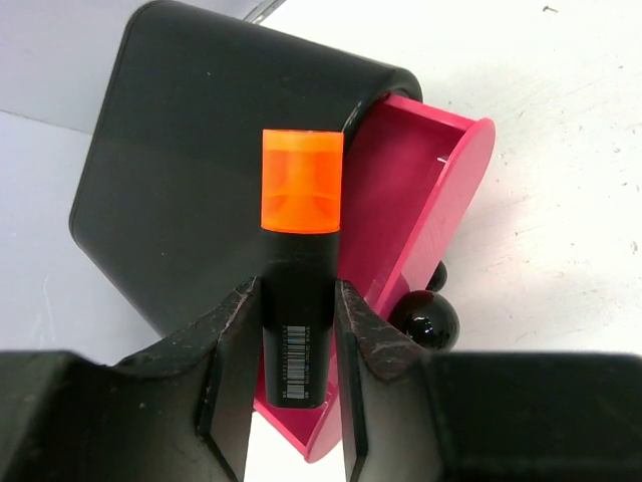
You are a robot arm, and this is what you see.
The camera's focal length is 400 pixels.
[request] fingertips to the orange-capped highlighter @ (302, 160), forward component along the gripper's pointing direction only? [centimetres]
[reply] ~1.7 cm.
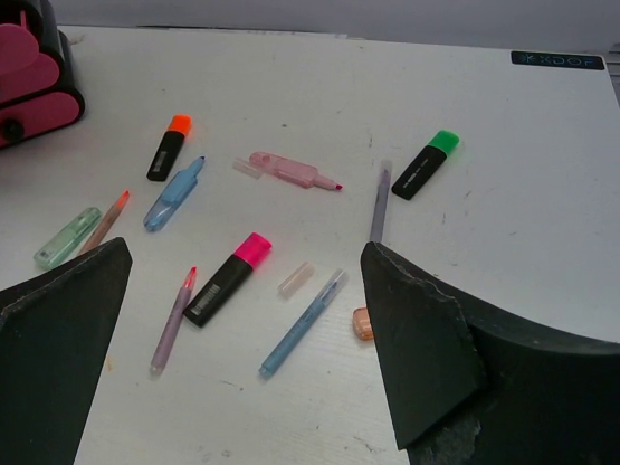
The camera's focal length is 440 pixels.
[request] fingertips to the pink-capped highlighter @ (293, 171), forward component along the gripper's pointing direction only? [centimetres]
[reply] ~26.2 cm.
